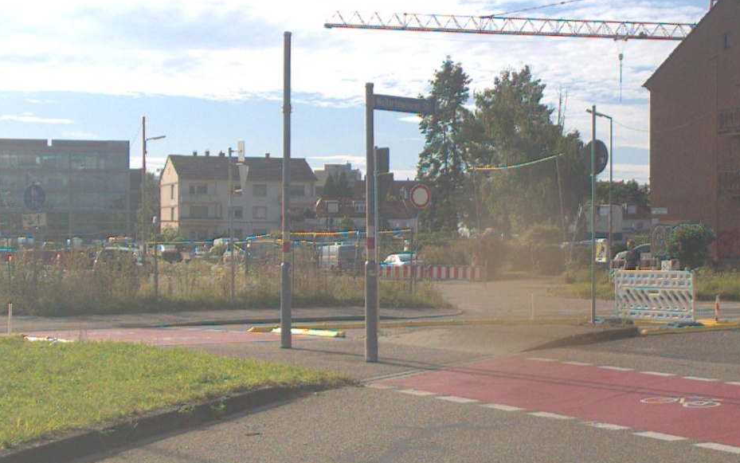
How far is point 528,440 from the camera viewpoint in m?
10.4

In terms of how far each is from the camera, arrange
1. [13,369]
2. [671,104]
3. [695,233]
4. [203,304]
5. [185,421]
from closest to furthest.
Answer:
[185,421] → [13,369] → [203,304] → [695,233] → [671,104]

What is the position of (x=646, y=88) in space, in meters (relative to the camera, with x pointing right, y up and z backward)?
(14.15, 7.01, -65.94)

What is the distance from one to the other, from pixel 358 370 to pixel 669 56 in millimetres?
51803

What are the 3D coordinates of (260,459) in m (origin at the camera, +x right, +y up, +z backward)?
(-0.79, -1.57, -9.29)

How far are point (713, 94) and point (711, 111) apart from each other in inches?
31.4

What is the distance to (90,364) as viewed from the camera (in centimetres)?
1490

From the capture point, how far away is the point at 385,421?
1147cm

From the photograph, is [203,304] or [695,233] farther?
[695,233]

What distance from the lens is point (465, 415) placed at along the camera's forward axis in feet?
38.7

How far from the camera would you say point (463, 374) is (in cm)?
1582

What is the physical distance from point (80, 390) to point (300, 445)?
2952 mm

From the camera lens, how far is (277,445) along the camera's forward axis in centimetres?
1001

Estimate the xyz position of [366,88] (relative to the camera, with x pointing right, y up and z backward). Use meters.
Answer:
(-0.05, 1.86, -17.51)

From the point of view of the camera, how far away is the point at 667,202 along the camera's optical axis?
64.9 metres

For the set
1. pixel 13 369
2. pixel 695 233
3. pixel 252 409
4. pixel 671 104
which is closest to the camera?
pixel 252 409

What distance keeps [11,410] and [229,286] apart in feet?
67.0

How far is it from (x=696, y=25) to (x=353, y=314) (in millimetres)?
40062

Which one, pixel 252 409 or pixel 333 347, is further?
pixel 333 347

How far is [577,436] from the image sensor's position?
10757mm

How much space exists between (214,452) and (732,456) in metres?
3.96

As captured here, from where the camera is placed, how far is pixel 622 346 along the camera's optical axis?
19875 mm

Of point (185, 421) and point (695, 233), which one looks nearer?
point (185, 421)
